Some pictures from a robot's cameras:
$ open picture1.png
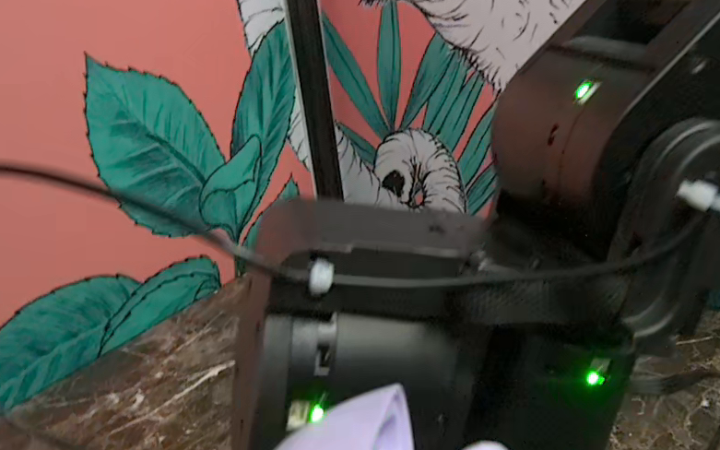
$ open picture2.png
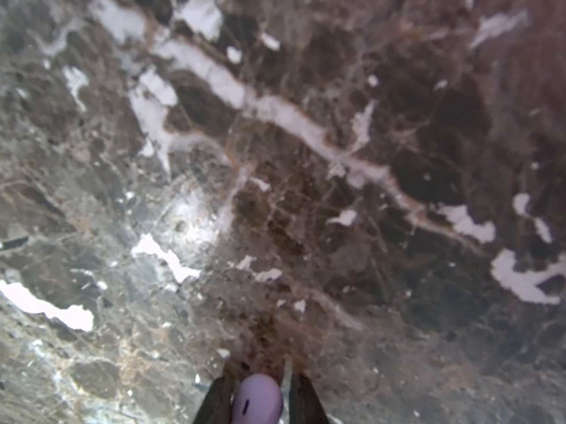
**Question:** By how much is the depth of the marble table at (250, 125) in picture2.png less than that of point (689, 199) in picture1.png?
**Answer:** 6.5 cm

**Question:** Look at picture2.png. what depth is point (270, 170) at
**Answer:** 7.6 cm

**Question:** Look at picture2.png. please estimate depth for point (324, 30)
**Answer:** 6.7 cm

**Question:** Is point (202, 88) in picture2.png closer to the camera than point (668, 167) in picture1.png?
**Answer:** Yes

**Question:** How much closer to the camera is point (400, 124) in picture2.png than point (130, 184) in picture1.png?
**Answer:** 69.8 cm

